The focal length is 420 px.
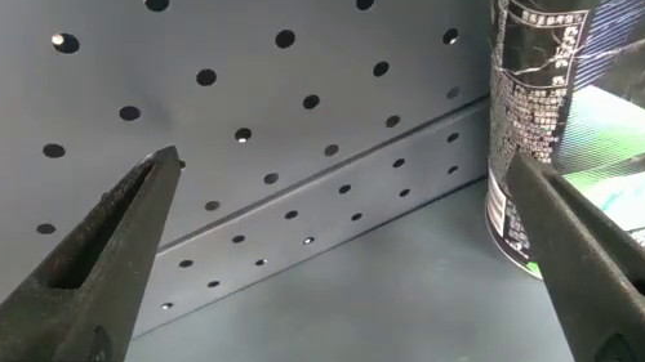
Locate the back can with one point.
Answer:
(595, 94)

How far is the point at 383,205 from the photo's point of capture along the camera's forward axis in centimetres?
19.9

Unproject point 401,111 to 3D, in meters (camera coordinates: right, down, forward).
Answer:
(0.030, -0.026, 0.160)

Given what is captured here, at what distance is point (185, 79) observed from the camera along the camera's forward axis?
12.1 cm

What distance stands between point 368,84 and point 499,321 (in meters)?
0.11

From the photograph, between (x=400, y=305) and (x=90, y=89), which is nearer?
(x=90, y=89)

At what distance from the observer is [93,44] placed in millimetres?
105

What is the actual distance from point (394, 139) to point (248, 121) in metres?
0.06

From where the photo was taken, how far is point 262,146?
14.9 centimetres

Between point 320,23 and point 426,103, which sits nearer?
point 320,23

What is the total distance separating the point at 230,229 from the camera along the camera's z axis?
175 millimetres

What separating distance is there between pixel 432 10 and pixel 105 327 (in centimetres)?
12.5

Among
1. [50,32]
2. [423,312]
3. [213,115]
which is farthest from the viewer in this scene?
[423,312]

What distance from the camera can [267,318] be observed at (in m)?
0.20

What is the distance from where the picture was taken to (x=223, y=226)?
0.17 metres

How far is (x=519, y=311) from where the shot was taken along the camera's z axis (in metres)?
0.17

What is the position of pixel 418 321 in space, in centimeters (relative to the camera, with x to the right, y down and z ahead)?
(4.1, 6.0, 18.1)

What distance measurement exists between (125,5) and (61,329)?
0.247ft
